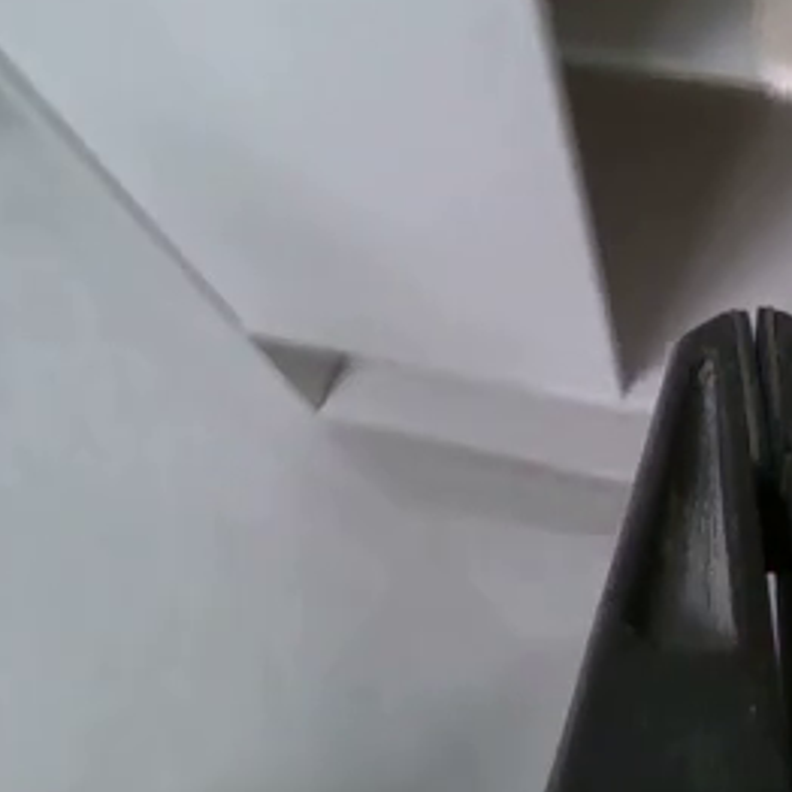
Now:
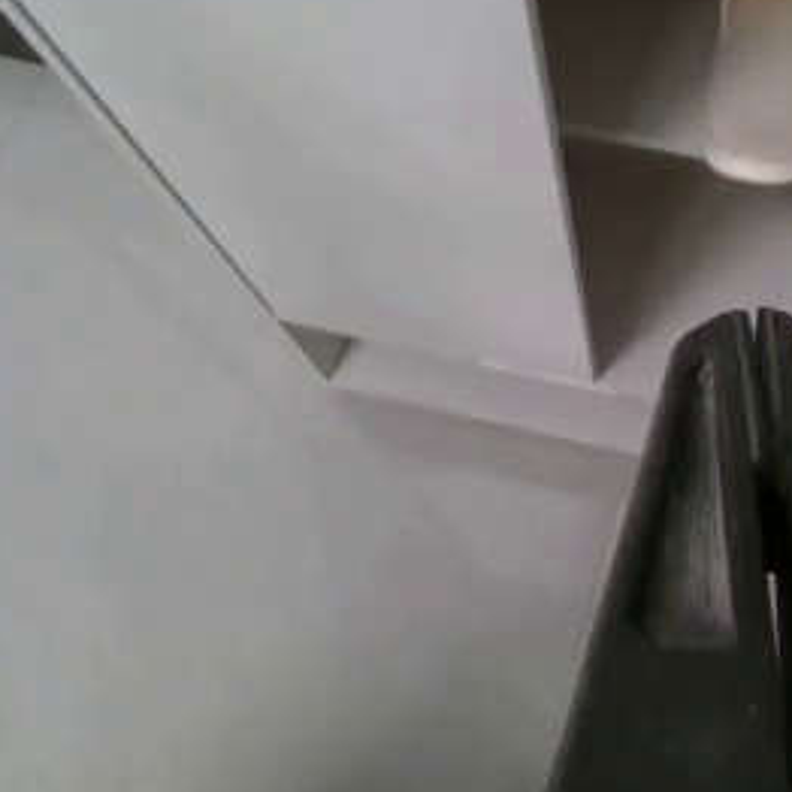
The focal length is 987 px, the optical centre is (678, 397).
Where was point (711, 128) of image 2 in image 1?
[764, 36]
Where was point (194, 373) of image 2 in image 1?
[166, 408]
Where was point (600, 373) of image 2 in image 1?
[627, 385]
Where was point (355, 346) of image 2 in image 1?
[347, 370]
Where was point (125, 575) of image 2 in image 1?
[75, 643]
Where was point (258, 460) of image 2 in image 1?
[233, 506]
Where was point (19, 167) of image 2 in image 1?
out of view
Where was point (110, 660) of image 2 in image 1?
[54, 745]
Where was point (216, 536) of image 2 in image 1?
[181, 595]
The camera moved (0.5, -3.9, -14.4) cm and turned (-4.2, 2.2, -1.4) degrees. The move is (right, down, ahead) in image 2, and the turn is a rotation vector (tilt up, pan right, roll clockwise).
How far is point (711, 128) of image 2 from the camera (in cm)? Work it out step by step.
Same point in image 1: (764, 36)
Lens distortion: small
Without the rotation = (764, 36) rotated by (4.2, -2.2, 1.4) degrees = (738, -45)
Disparity in y = -45 - 128 = -173 px
Pixels from centre = -45 - 397 = -442 px
Depth = (focal length * move down - pixels from centre * move ahead) / disparity = (987 * (-3.9) - (-442) * (-14.4)) / (-173) = (-3849.3 - 6364.8) / (-173) = -10214.1 / (-173) = 59.0 cm
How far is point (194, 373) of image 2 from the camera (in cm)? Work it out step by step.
Same point in image 1: (166, 408)
Lens distortion: small
Without the rotation = (166, 408) rotated by (4.2, -2.2, 1.4) degrees = (116, 322)
Disparity in x = 116 - 194 = -78 px
Pixels from centre = 116 - 678 = -562 px
Depth = (focal length * move right - pixels from centre * move ahead) / disparity = (987 * 0.5 - (-562) * (-14.4)) / (-78) = (493.5 - 8092.8) / (-78) = -7599.3 / (-78) = 97.4 cm
